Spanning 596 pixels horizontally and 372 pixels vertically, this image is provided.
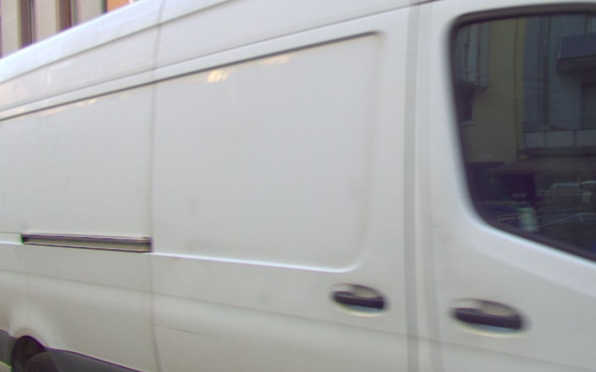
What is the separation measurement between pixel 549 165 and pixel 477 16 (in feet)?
1.47

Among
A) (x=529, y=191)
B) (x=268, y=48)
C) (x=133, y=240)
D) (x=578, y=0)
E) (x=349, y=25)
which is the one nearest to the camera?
(x=578, y=0)

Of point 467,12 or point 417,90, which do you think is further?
point 417,90

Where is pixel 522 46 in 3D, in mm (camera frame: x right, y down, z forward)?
(606, -369, 1641)

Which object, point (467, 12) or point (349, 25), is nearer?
point (467, 12)

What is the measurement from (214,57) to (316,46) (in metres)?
0.39

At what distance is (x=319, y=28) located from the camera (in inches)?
82.4

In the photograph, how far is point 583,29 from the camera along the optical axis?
1566mm

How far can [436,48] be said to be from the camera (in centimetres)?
189

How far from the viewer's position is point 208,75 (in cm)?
248

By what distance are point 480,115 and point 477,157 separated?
0.12 m

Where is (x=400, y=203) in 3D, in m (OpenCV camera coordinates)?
(0.33, 0.05, 2.00)

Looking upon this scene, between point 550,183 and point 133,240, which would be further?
point 133,240

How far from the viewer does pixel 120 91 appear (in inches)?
128

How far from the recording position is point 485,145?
177cm

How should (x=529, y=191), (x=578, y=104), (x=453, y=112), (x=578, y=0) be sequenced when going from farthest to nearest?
1. (x=453, y=112)
2. (x=529, y=191)
3. (x=578, y=0)
4. (x=578, y=104)

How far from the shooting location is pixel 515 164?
5.52ft

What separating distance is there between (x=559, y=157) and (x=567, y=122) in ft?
0.31

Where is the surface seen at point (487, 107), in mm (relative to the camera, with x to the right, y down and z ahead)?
(551, -223, 1777)

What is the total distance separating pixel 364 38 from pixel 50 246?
239 cm

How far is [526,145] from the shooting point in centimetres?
167

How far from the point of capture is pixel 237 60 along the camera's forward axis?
2.64 meters

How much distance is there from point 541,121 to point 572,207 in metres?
0.31
